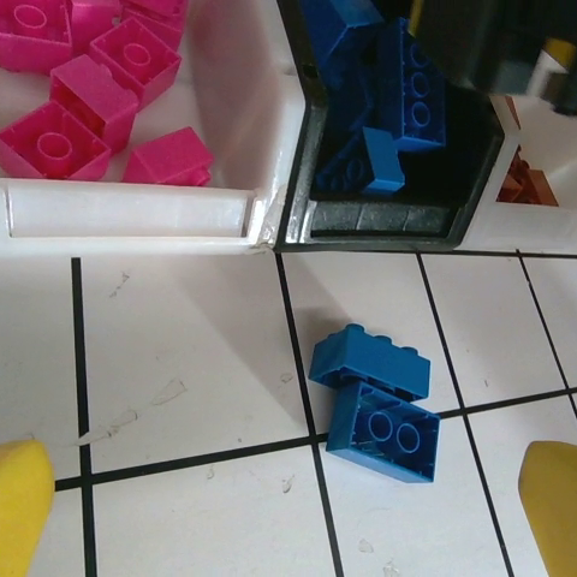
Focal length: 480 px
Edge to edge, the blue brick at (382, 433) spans 3 centimetres.
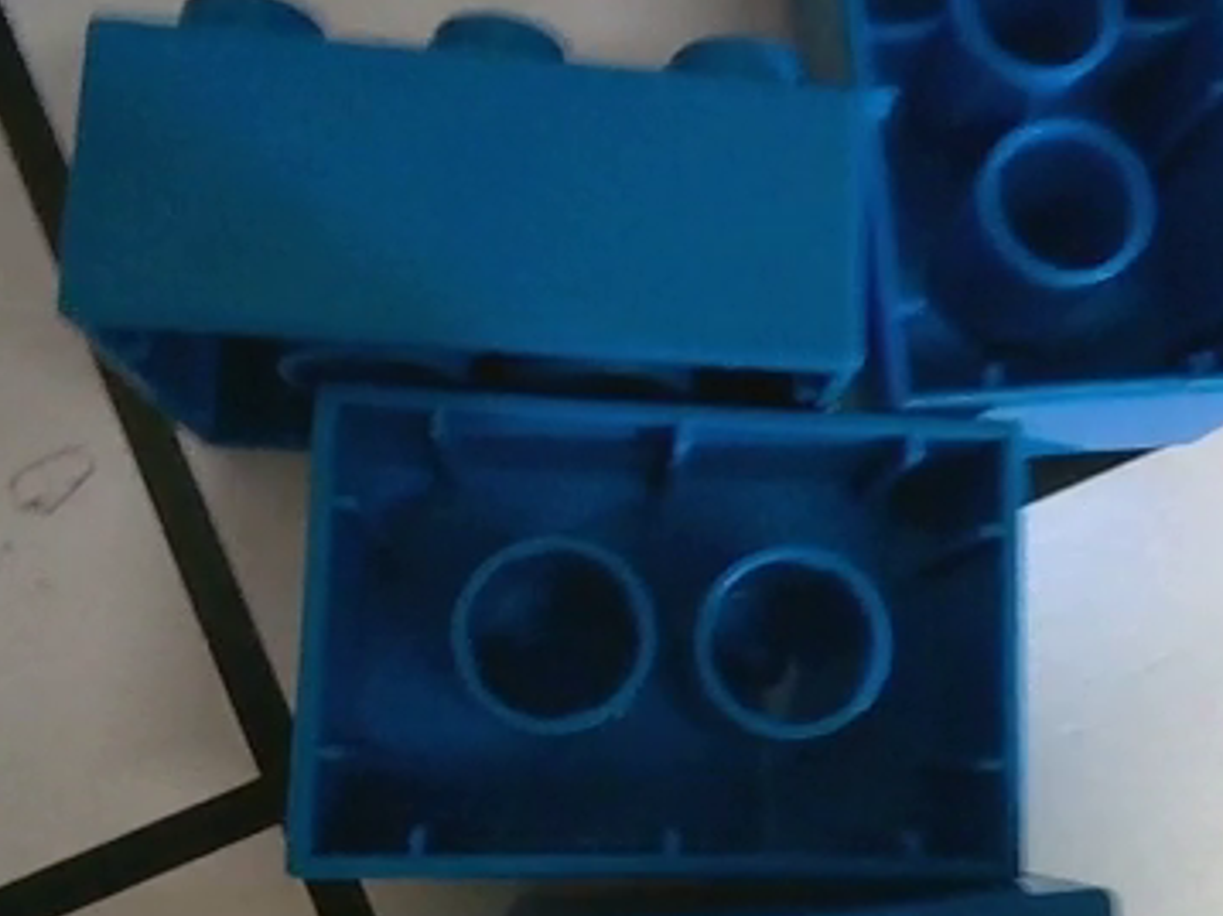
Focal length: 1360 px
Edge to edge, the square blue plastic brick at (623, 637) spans 3 centimetres.
